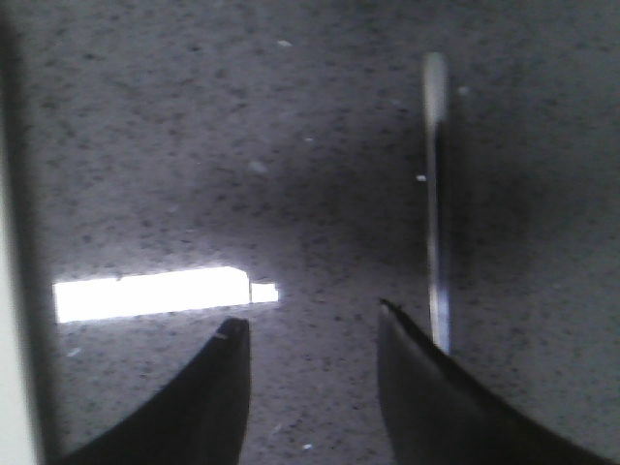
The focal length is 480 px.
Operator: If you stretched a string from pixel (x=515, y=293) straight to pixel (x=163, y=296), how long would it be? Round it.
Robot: 0.15 m
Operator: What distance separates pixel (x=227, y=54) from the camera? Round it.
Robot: 0.19 m
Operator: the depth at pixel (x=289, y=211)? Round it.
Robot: 0.20 m
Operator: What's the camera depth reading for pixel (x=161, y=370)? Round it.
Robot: 0.20 m
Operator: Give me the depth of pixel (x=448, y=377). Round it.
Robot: 0.08 m
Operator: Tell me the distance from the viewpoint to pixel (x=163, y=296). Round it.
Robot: 0.20 m
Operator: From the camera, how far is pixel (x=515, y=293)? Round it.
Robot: 0.21 m
